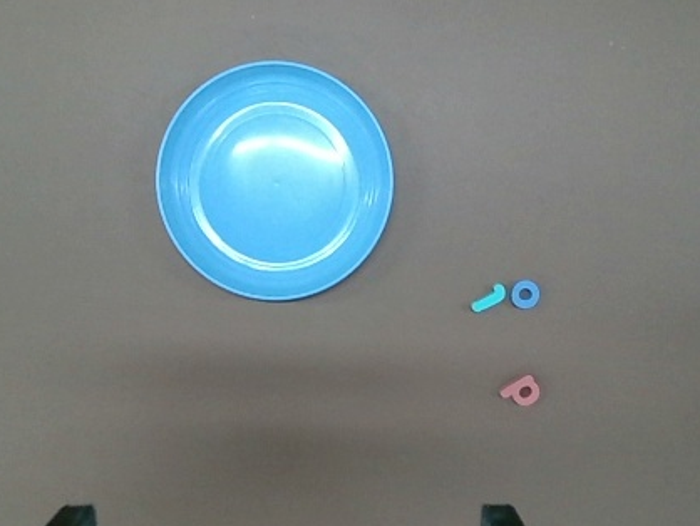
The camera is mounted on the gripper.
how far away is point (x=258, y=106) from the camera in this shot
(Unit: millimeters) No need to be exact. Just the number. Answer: 550
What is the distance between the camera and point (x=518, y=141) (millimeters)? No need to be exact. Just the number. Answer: 566
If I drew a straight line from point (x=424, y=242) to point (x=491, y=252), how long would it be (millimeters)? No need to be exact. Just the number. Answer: 60
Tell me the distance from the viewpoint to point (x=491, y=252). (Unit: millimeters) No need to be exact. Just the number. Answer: 572
